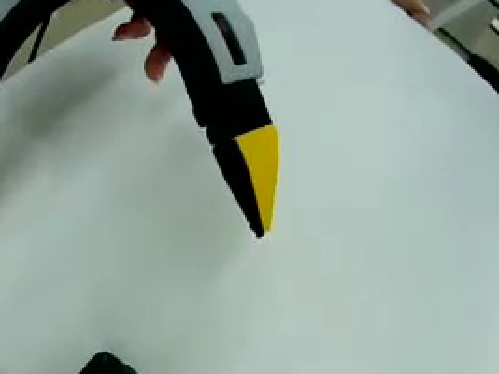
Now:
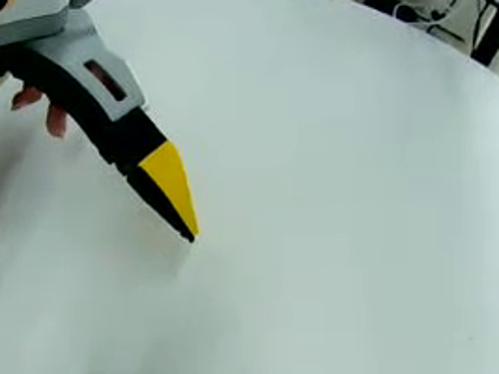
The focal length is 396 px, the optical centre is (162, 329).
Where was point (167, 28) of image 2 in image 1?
[282, 17]
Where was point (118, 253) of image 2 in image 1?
[175, 225]
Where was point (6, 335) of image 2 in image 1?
[36, 272]
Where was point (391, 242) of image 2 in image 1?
[430, 305]
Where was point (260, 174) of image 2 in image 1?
[333, 196]
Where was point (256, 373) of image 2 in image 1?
out of view
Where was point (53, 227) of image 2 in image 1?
[116, 176]
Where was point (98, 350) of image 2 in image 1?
[127, 317]
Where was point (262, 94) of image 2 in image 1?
[356, 117]
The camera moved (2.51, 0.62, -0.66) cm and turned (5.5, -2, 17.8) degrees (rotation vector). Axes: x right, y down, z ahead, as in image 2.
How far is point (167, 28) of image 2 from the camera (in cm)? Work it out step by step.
Match in image 1: (282, 17)
Lens distortion: too large to triangulate
Estimated depth: about 28.9 cm
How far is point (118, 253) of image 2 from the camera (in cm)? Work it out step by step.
Match in image 1: (175, 225)
Lens distortion: small
Without the rotation = (175, 225) rotated by (-5.5, 2, -17.8) degrees = (162, 263)
Parallax in x = 162 - 118 = 44 px
Pixels from centre = 162 - 162 = 0 px
Depth = (focal length * move right - pixels from centre * move ahead) / parallax = (396 * 2.51 - 0 * (-0.66)) / 44 = (993.96 - 0) / 44 = 993.96 / 44 = 22.6 cm
